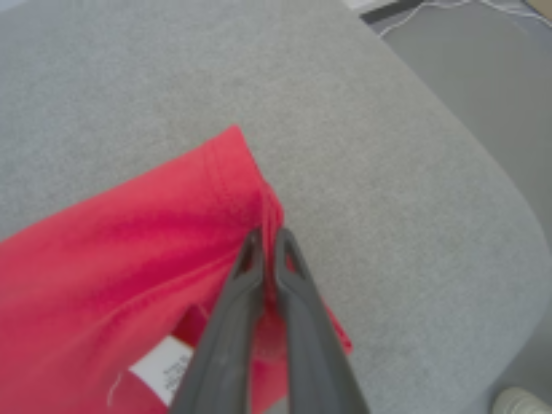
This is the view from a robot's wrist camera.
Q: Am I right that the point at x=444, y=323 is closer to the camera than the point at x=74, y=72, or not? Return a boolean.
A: true
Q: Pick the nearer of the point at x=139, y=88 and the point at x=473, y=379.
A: point at x=473, y=379
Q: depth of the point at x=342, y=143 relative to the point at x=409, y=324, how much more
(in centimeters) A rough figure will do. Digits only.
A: 4
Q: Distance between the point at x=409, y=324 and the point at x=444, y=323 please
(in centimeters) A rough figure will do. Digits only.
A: 2
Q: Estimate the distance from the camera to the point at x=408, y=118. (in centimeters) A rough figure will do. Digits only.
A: 20
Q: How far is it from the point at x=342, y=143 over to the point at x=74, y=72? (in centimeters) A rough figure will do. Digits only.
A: 20
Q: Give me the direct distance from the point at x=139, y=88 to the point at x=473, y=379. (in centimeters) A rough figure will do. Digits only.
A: 27
